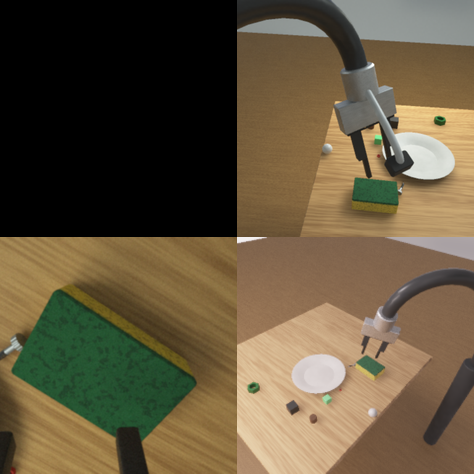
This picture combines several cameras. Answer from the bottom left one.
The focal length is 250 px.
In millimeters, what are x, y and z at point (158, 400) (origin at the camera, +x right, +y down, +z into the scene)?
(26, 29, 171)

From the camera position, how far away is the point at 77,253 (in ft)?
0.570

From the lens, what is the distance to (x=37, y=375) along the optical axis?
0.557 ft

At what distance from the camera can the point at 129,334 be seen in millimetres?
164

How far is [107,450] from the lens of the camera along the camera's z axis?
0.237 meters

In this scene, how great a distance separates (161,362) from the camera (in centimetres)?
16.1

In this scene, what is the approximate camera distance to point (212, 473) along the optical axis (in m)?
0.238

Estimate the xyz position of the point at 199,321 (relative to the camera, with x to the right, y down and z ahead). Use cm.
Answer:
(5.7, -2.4, 18.8)

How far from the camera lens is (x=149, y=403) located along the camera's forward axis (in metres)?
0.173

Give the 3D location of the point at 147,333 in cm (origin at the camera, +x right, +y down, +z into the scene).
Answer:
(2.2, -1.6, 19.3)

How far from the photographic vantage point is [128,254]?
173 mm

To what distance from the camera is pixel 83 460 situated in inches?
9.58
